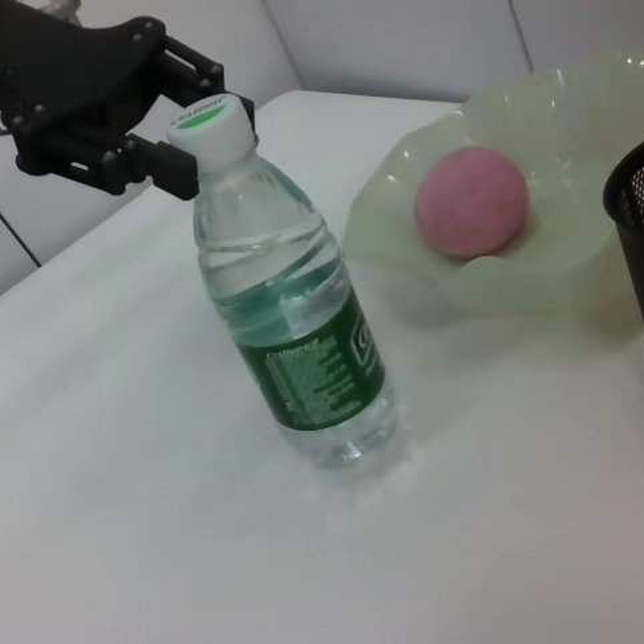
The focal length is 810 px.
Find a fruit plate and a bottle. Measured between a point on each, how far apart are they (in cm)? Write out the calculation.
Fruit plate: at (568, 121), depth ~ 51.4 cm
Bottle: at (275, 278), depth ~ 33.5 cm
Gap in the image plane ~ 21.5 cm
Depth gap = 51.4 - 33.5 = 17.9 cm
Total distance = sqrt(gap in the image plane**2 + depth gap**2) = sqrt(21.5**2 + 17.9**2) = 28.0 cm
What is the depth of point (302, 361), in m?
0.355
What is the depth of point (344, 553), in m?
0.371
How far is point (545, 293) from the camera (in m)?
0.397
